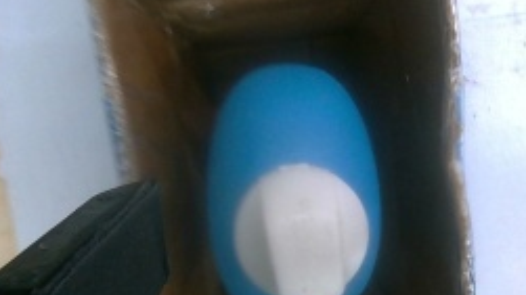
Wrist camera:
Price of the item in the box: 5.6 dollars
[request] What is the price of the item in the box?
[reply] The item in the box costs 5.6 dollars.
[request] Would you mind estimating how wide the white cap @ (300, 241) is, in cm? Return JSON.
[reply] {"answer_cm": 3}
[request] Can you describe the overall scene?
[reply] A blurry view looks down into an open brown container holding a rounded blue object with a white round part. The surroundings are pale, and something dark shows at the lower left edge.
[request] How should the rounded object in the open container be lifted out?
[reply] Grip its sides, lift straight up
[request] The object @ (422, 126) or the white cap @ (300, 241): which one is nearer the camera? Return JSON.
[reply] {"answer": "white cap"}
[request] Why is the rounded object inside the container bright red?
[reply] The rounded object is not red; it is blue with a white part.
